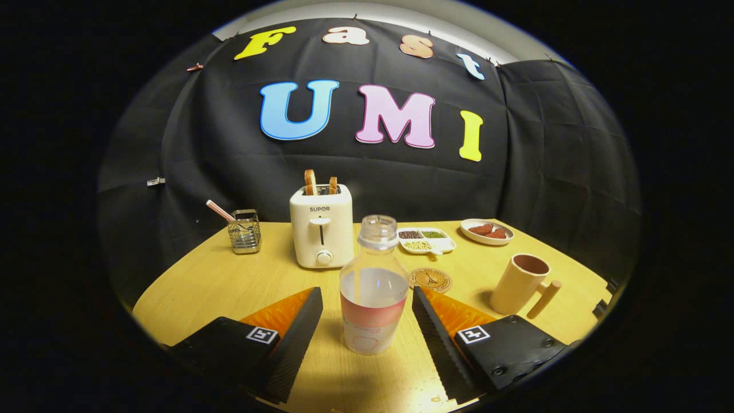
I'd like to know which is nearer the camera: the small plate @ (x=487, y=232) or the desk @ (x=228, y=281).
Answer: The desk
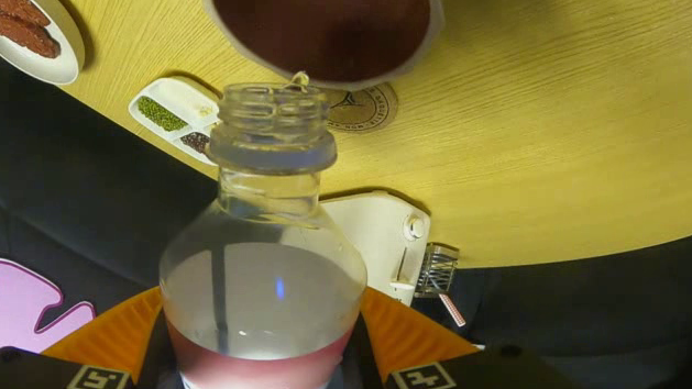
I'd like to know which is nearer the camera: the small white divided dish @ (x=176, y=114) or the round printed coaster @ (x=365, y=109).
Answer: The round printed coaster
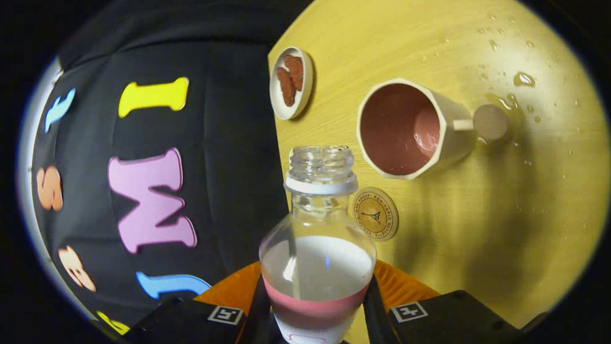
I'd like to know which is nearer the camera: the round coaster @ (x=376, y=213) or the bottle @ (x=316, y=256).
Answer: The bottle
